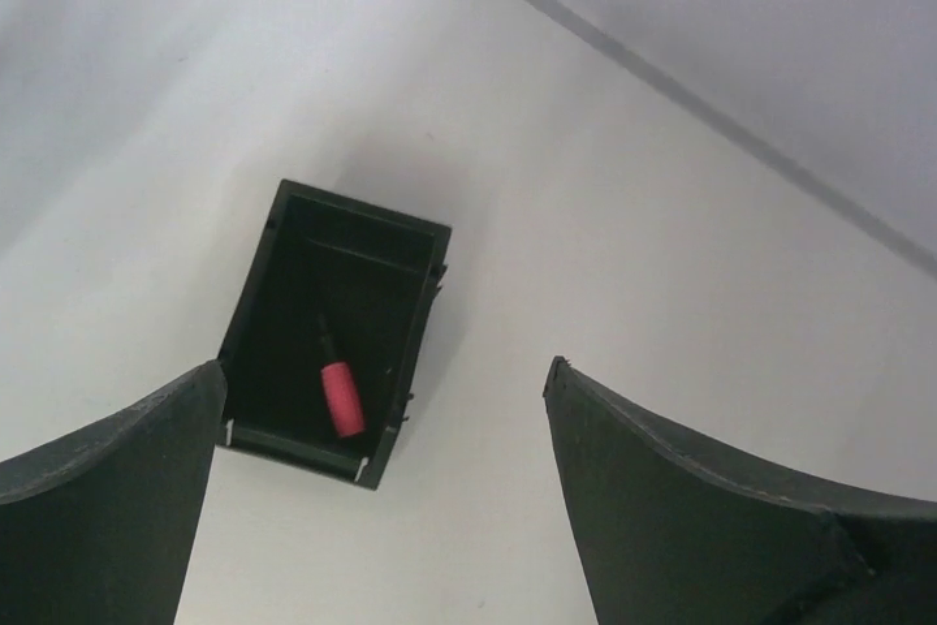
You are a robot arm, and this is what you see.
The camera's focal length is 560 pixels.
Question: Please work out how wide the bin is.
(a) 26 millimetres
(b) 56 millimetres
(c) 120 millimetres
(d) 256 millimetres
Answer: c

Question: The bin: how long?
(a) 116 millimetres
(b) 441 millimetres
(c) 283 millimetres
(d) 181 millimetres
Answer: d

